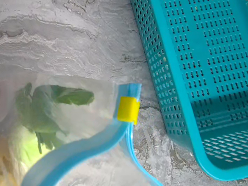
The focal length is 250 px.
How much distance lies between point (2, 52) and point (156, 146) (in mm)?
284

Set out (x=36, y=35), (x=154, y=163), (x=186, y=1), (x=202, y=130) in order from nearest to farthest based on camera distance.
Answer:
(x=36, y=35) → (x=154, y=163) → (x=202, y=130) → (x=186, y=1)

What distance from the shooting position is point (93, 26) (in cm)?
43.3

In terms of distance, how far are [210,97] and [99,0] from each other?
239 millimetres

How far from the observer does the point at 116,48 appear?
1.455 ft

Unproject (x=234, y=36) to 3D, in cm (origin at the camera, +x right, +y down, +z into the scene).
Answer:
(18.0, -9.6, 53.4)

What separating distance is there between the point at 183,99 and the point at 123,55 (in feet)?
0.451

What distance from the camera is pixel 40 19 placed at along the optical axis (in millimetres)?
397

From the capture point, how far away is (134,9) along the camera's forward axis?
0.459m

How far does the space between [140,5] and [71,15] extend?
0.364 feet

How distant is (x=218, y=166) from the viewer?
0.353 metres

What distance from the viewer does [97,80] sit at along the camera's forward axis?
1.379 ft

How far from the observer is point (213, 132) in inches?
18.69

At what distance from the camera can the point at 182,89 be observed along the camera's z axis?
349mm

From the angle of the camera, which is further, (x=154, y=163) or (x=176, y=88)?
(x=154, y=163)

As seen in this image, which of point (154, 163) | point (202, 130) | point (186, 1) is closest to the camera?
point (154, 163)

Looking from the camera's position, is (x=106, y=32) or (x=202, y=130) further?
(x=202, y=130)

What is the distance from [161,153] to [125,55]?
0.512 ft

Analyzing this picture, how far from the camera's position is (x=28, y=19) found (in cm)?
38.9

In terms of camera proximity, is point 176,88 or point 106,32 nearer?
point 176,88

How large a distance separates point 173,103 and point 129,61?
10.1cm

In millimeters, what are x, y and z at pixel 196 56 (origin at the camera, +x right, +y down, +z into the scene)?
(113, -59, 494)

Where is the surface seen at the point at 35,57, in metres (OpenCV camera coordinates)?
(-0.140, -0.055, 0.384)
